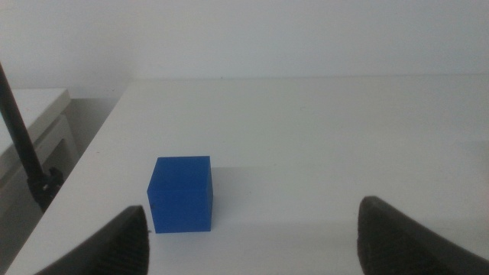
(1) Which side of the fingers is the blue cube on, and how far over in centimeters? Digits only. Use signs: + is right.
Solution: -6
(2) From the tips of the fingers, how far forward along the approach axis is the blue cube in centimeters? Digits only.
Solution: 16
